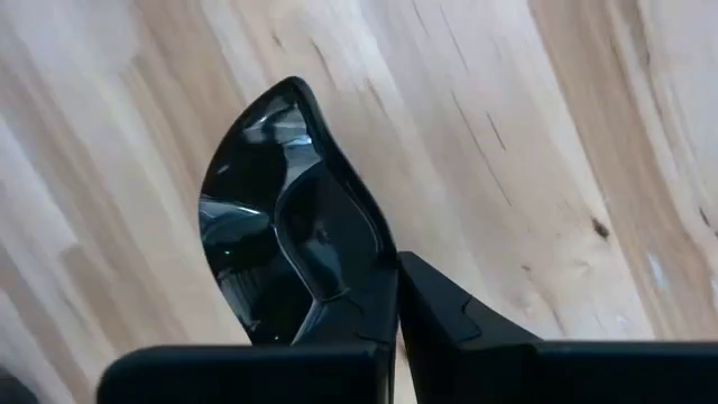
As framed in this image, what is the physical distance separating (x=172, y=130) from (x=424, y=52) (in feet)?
0.383

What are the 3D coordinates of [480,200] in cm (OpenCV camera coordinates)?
(3.9, -0.1, 12.1)

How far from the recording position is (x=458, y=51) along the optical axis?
109 mm

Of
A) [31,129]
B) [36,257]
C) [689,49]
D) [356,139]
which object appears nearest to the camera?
[689,49]

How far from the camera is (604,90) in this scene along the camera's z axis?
0.099 m

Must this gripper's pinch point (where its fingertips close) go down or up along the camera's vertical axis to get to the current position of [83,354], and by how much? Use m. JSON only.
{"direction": "down", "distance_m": 0.094}

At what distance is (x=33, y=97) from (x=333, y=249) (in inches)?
7.62

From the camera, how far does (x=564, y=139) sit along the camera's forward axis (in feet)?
0.349

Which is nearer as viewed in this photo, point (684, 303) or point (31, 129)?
point (684, 303)

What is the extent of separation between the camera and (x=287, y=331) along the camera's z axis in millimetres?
127

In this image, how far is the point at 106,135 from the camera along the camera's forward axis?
17.9cm

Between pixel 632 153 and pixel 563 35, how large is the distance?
0.038m

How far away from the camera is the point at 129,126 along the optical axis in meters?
0.170

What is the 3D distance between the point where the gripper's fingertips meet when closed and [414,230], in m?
0.027

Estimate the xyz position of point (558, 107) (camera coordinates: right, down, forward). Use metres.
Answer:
(0.056, -0.027, 0.104)

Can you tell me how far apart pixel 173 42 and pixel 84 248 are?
152 mm

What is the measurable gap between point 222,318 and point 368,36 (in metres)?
0.158

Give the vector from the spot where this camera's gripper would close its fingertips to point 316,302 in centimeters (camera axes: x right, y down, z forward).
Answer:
(-2.6, 1.4, 1.1)

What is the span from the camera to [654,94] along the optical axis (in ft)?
0.313

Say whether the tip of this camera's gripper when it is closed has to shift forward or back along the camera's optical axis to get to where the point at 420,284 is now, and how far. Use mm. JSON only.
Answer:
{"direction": "back", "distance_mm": 29}

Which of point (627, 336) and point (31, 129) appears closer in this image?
point (627, 336)

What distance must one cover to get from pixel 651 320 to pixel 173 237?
0.203 meters

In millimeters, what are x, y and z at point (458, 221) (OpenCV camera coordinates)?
(32, 7, 127)

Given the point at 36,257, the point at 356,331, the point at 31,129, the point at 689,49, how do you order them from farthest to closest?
the point at 36,257 > the point at 31,129 > the point at 689,49 > the point at 356,331

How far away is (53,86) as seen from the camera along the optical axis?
181 mm

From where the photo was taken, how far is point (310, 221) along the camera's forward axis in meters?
0.116

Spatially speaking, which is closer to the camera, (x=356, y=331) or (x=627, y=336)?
(x=356, y=331)
